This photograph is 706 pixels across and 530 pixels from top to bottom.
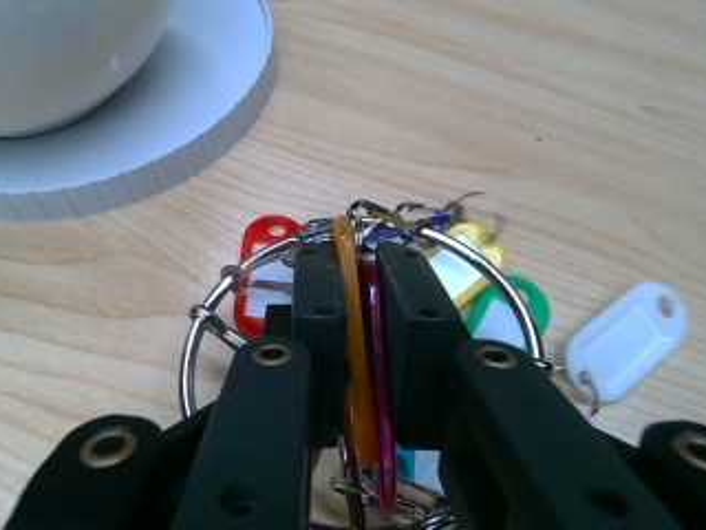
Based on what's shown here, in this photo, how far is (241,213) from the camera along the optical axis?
17.0cm

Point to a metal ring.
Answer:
(521,312)

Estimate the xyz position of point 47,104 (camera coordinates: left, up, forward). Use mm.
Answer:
(93, 49, 138)

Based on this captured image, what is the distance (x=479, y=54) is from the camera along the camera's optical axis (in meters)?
0.224

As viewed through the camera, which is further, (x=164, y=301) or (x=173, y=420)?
(x=164, y=301)

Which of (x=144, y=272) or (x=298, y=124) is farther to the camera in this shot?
(x=298, y=124)

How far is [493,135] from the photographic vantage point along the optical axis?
0.648 feet

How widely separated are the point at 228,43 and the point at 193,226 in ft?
0.280

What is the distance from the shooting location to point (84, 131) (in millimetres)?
166

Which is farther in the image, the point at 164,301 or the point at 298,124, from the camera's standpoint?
the point at 298,124

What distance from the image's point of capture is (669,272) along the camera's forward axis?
6.68 inches

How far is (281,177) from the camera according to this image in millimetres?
179

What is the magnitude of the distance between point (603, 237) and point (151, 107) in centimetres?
17.1

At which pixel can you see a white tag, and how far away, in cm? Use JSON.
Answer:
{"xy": [627, 332], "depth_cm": 15.3}

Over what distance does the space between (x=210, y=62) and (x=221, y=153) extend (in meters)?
0.040

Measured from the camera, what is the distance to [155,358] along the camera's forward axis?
0.141 meters

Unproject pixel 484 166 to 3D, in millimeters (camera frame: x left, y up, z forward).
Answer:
(-50, 38, 189)

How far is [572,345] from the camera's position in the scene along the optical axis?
0.491 ft

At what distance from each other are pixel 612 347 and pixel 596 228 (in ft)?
0.156
